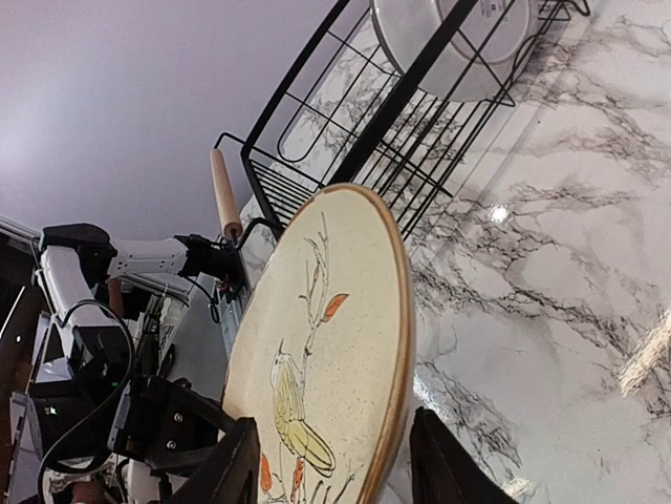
pixel <340, 56> camera depth: 79.3 cm
pixel <484, 110>-pixel <610, 193> closer to camera: pixel <610, 193>
pixel <152, 380> camera distance: 22.8 cm
shallower of pixel <321, 133> and pixel <367, 111>: pixel <367, 111>
real distance pixel <340, 56> to pixel <187, 445>: 84.6 cm
pixel <187, 445> camera depth: 21.6 cm
